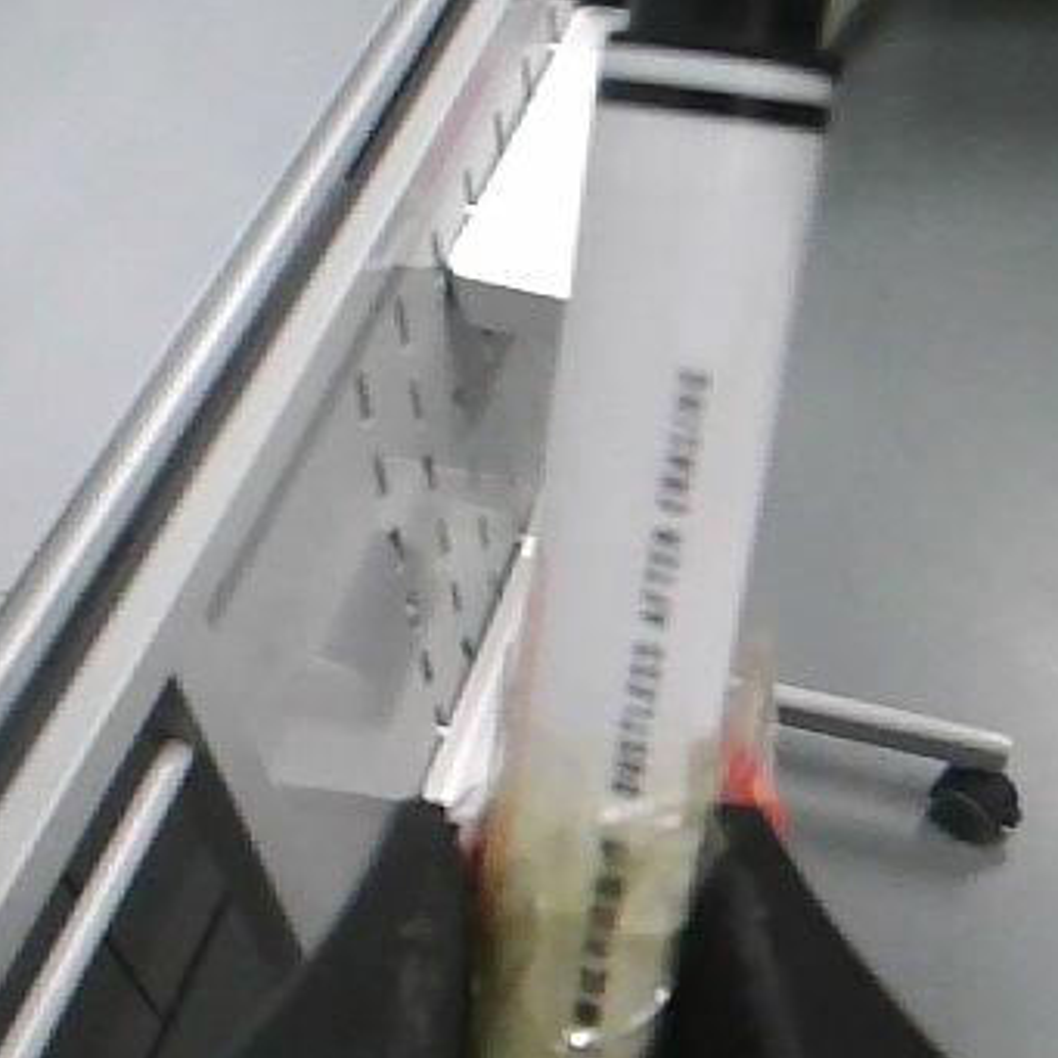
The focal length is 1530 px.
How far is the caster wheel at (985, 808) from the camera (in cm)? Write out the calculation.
Actual span ≈ 6.3 cm
Edge pixels: (933, 802), (1019, 813)
Span in the image = √((1019 - 933)² + (813 - 802)²) = 87 px
Depth = focal length × actual span / span in the image = 1530 × 6.3 / 87 = 110.8 cm
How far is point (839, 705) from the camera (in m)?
1.186
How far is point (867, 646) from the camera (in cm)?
128.6
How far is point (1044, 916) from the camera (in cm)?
112.9
